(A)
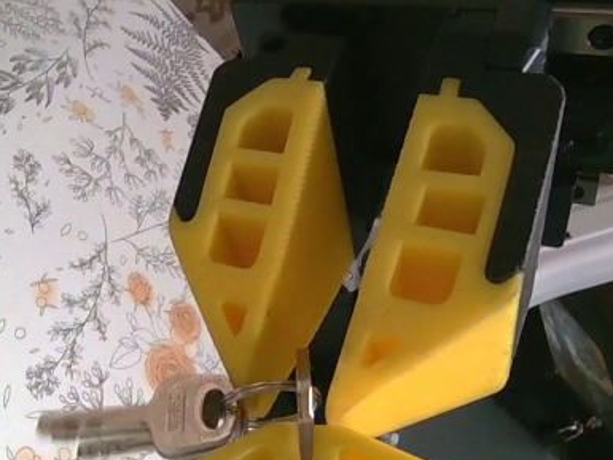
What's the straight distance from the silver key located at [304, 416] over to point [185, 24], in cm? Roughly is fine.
approximately 56 cm
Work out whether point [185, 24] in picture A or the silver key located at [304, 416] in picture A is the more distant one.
point [185, 24] in picture A
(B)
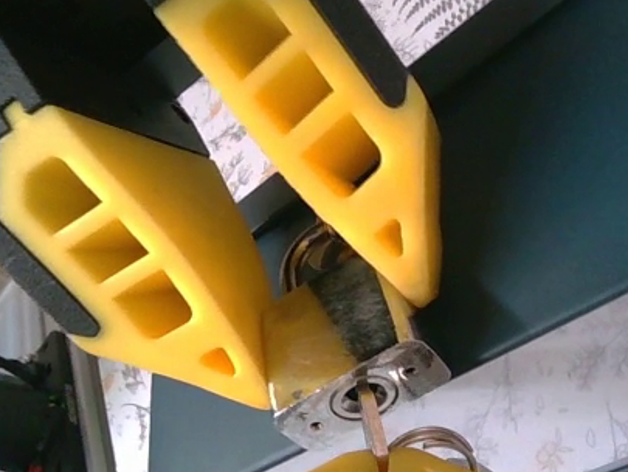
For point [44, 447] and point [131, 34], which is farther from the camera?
point [44, 447]
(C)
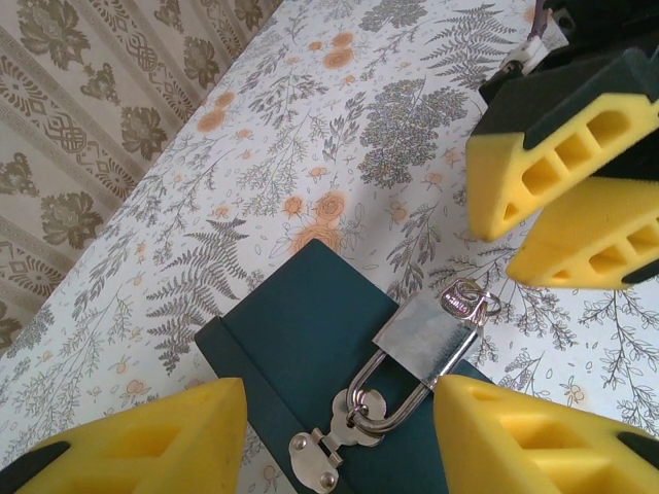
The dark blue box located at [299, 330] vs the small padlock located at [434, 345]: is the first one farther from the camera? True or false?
true
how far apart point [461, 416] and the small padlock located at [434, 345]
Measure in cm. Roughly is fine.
approximately 7 cm
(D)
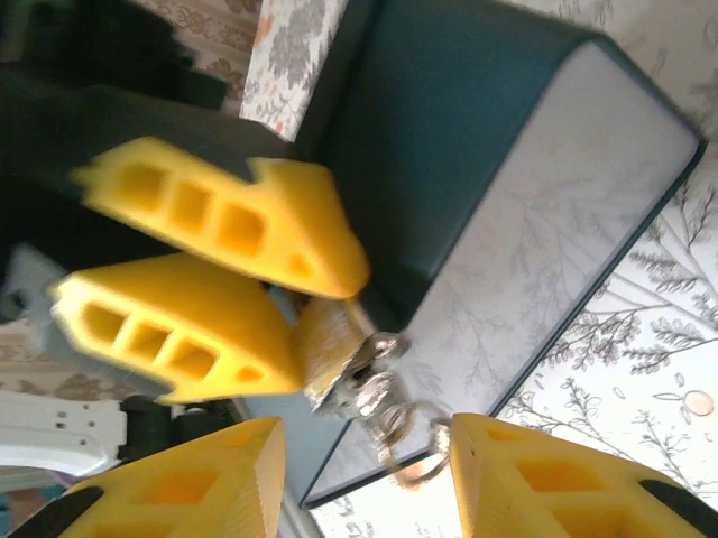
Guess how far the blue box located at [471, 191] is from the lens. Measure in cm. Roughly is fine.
approximately 10 cm
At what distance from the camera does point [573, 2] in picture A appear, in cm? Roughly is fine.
approximately 13 cm
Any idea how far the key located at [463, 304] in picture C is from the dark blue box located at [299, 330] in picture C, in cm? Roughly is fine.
approximately 7 cm
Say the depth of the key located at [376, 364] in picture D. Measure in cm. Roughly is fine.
approximately 11 cm
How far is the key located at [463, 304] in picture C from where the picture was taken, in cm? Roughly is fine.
approximately 15 cm
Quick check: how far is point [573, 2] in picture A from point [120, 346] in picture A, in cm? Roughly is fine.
approximately 30 cm
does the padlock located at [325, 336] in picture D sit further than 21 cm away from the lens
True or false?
false
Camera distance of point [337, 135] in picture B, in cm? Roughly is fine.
approximately 10 cm
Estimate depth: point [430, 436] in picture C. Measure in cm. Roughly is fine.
approximately 14 cm
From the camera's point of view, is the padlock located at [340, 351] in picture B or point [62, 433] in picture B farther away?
point [62, 433] in picture B
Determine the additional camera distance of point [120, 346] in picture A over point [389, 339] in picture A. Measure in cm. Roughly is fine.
approximately 25 cm
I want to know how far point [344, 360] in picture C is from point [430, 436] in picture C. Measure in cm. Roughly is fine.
approximately 4 cm
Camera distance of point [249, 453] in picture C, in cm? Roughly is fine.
approximately 28 cm
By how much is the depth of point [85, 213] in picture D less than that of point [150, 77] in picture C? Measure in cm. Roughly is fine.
38 cm
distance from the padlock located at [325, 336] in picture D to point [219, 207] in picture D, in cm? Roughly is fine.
approximately 4 cm
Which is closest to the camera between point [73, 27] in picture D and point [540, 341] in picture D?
point [73, 27] in picture D
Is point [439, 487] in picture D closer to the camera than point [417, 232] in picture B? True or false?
false
